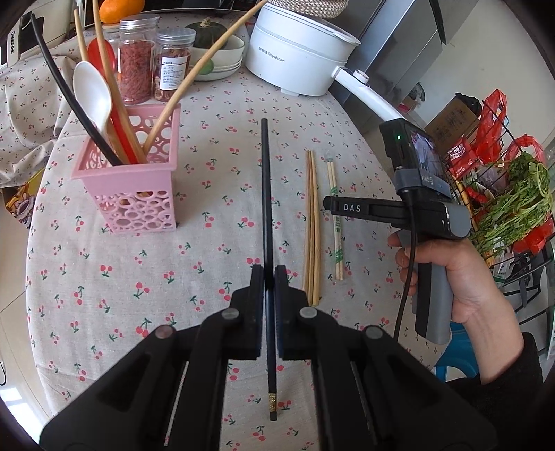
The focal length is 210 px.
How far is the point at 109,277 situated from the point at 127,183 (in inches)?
3.99

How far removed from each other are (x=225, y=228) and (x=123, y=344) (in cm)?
15.8

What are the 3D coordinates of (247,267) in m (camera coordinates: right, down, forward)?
(-0.020, 0.049, 0.208)

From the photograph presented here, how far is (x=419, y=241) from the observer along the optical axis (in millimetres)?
147

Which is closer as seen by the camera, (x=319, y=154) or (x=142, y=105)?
(x=142, y=105)

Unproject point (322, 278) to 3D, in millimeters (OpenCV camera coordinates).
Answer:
(61, 68, 228)

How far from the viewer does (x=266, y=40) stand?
12.12 inches

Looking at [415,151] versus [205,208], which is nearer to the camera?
[415,151]

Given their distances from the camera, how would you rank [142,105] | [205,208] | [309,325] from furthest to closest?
[205,208] > [142,105] > [309,325]

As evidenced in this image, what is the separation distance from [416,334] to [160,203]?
0.37 metres

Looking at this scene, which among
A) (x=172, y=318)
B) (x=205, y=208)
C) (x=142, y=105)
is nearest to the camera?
(x=142, y=105)

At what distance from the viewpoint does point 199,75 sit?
0.30m

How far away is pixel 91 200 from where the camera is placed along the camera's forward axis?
177 mm

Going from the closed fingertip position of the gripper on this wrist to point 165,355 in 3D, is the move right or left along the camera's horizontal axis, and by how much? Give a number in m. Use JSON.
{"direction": "left", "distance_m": 0.032}

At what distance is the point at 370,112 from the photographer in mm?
817

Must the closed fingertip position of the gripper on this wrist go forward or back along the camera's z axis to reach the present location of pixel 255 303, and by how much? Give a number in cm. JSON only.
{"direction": "back", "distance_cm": 4.9}

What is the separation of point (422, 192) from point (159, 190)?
0.662 ft

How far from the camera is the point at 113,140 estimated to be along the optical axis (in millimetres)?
131

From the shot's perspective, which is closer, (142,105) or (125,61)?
(142,105)

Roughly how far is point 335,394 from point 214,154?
10.74 inches

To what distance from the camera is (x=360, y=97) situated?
35.7 centimetres

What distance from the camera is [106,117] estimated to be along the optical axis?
0.11 metres

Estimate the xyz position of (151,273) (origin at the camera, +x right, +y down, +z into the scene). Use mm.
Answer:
(-109, 52, 172)

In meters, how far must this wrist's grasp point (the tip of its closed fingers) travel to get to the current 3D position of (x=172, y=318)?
0.10

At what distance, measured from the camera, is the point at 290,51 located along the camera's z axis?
12.13 inches

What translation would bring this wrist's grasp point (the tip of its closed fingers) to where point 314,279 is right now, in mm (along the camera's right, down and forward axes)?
(50, 31, 89)

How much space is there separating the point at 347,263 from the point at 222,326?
216 mm
